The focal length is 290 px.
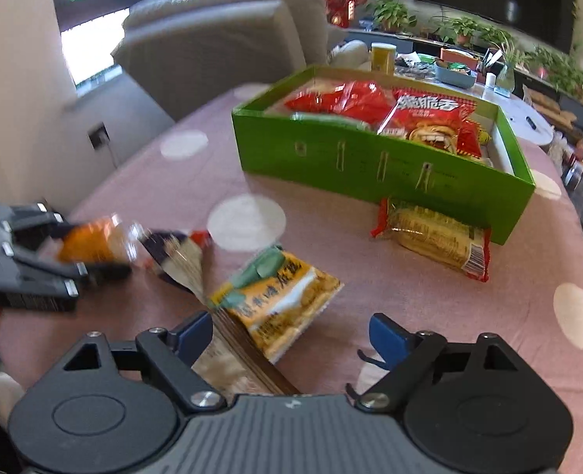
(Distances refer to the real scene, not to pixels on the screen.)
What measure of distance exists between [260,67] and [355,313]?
59.5 cm

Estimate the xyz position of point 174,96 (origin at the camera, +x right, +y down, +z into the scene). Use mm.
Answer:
(-355, -430, 757)

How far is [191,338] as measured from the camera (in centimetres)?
10.0

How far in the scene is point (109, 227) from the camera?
7.69 inches

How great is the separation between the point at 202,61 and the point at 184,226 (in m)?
0.548

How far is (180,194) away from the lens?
28.1 cm

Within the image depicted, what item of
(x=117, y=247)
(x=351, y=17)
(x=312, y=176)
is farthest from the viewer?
(x=351, y=17)

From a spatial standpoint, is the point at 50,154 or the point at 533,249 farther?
the point at 50,154

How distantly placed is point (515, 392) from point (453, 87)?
1.086 m

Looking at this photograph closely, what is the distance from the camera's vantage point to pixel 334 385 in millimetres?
149

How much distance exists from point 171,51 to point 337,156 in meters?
0.606

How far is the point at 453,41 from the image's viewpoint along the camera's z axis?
162.0 cm

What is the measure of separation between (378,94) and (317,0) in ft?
1.406

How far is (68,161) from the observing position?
816mm

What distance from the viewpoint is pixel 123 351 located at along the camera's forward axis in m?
0.075

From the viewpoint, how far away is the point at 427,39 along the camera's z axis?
1.723m

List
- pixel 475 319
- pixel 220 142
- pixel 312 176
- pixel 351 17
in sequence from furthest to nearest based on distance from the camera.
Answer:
1. pixel 351 17
2. pixel 220 142
3. pixel 312 176
4. pixel 475 319

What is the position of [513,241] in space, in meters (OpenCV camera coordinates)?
(0.206, 0.002, 0.211)

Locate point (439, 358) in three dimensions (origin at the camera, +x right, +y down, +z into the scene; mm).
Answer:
(45, 36, 74)

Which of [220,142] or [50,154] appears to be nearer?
[220,142]

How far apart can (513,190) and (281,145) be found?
202 mm

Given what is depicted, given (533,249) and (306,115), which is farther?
(306,115)

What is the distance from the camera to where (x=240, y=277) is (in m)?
0.185
